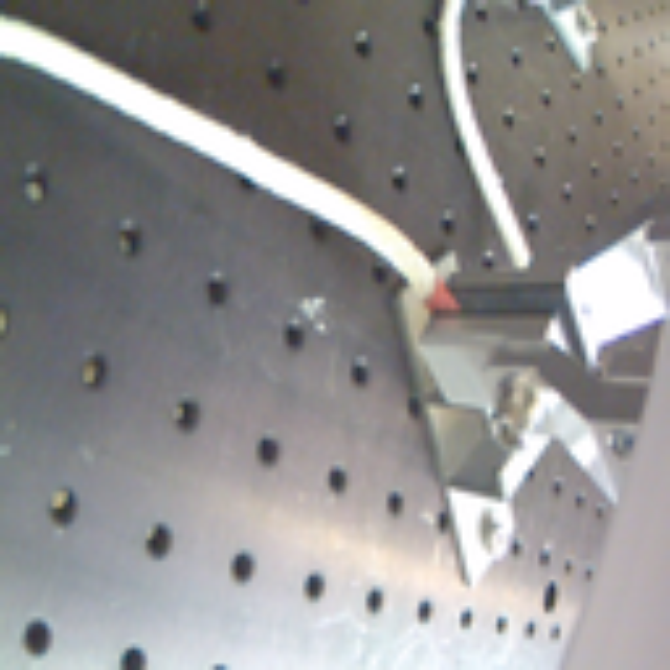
(1) Which lies at the greater depth: point (400, 546) or point (23, 499)?
Solution: Point (400, 546).
(2) is point (426, 81) further away than 30 cm from cam
True or false?
Solution: False.
(3) Determine whether point (604, 196) is positioned at a distance of less than 40 cm from the camera. True or false?
Solution: True.
(4) In this picture, how far from the camera is point (54, 180)?
Solution: 11.2 cm.
(5) In this image, is point (311, 348) over 30 cm away from the camera? True or false?
Solution: False.
(6) Tell me how far into the scene point (232, 358) sits, measured from the camera.
Solution: 13.8 cm.
(7) Not the pixel distance, the real one: how far is point (604, 196) from point (426, 81)?
Solution: 13.6 cm.
